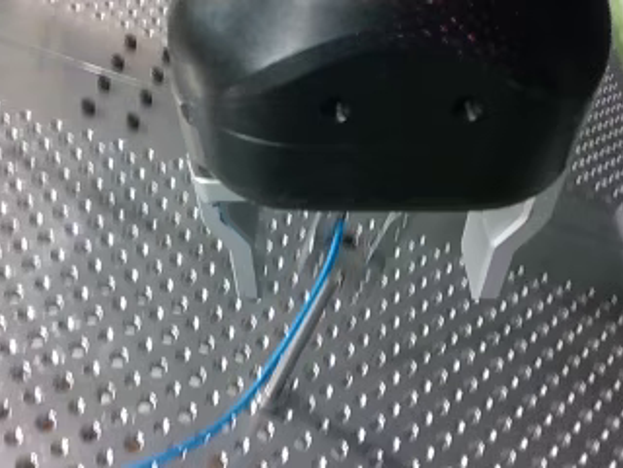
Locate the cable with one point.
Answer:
(312,297)

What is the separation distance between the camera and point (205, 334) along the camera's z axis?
0.325m

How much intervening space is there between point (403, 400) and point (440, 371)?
0.117ft

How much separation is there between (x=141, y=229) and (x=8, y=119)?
11.7 cm

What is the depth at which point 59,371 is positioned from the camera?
28.7cm

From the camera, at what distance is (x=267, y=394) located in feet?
0.995

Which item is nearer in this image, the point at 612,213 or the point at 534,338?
the point at 534,338

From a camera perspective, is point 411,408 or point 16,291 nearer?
point 16,291

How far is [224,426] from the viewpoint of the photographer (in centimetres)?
29.4

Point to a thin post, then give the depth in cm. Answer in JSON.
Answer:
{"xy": [293, 361], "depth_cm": 28.5}

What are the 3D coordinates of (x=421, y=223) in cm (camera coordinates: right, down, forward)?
(8.2, -0.8, 44.2)

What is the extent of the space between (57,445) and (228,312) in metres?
0.110

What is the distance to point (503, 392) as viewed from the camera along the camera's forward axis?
1.177 feet

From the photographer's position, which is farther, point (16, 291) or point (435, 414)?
point (435, 414)

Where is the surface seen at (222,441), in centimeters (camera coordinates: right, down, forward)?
(-4.3, 10.2, 28.9)

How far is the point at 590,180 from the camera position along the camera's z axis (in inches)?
21.93

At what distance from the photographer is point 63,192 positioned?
0.358m

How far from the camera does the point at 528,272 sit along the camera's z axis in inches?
17.45

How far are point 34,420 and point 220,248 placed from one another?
0.142 metres
